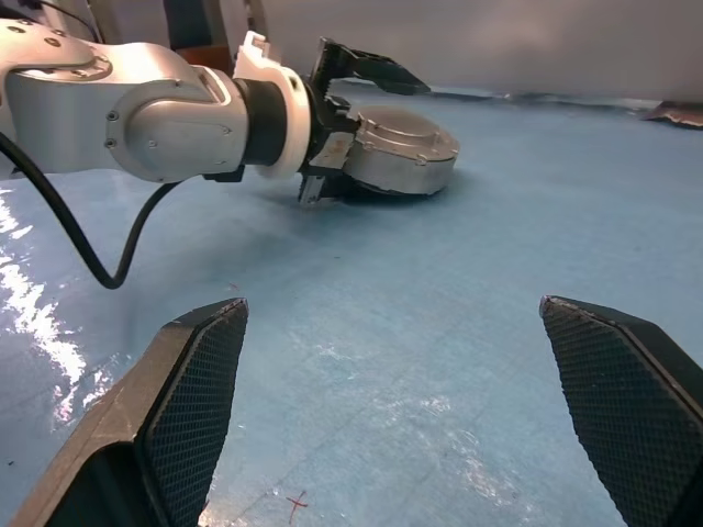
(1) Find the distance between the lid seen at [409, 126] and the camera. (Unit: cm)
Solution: 32.8 cm
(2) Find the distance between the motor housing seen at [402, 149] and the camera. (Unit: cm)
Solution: 31.6 cm
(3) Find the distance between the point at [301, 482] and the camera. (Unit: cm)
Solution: 15.3 cm
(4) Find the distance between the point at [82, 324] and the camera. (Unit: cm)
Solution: 24.7 cm
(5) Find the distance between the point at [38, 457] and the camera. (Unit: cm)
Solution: 17.7 cm
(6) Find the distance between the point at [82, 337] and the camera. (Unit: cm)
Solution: 23.7 cm
